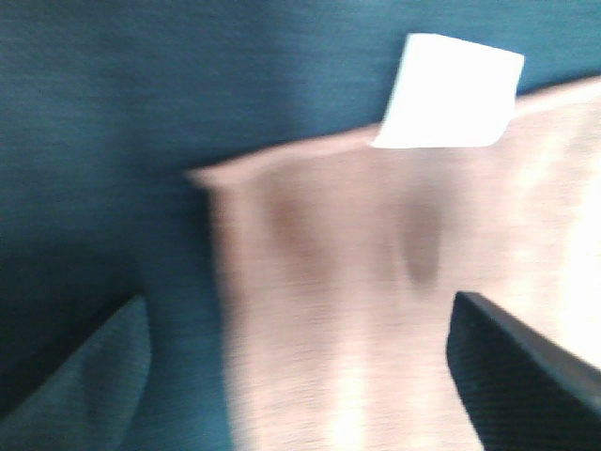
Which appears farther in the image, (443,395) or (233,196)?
(443,395)

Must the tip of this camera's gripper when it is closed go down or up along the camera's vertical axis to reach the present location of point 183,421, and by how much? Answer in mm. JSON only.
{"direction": "down", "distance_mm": 28}

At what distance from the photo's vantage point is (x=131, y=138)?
0.363 ft

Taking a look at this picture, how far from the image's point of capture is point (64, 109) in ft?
0.35

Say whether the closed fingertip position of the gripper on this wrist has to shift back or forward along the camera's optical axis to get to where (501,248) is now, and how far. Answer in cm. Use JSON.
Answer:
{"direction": "forward", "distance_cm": 2.6}

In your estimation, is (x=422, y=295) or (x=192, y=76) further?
(x=422, y=295)

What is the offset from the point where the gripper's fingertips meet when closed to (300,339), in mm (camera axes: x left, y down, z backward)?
(0, 7, -13)

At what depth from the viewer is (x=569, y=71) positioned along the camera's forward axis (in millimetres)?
142

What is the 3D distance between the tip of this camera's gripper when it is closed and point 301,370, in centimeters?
2.2

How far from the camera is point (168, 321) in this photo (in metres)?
0.12

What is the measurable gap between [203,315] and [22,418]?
5.9 centimetres

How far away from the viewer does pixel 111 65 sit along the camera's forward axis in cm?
10.6

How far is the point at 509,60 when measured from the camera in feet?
0.44

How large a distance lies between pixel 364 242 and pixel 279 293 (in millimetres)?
28

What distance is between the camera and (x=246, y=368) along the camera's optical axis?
0.428ft

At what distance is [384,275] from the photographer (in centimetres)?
13.5

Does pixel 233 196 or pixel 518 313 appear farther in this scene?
pixel 518 313

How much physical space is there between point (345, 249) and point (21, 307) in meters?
0.08

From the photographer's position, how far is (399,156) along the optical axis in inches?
5.12

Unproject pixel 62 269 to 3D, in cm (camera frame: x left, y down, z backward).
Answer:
(5.6, 1.5, -11.2)

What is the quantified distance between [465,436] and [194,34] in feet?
0.49

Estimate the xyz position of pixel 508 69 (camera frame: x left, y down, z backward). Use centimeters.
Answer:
(-6.0, -3.9, -13.5)

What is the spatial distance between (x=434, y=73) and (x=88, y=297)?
4.23 inches

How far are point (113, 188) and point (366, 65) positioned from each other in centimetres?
7.2

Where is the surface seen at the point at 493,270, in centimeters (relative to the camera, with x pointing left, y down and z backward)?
(-6.2, 2.1, -14.7)
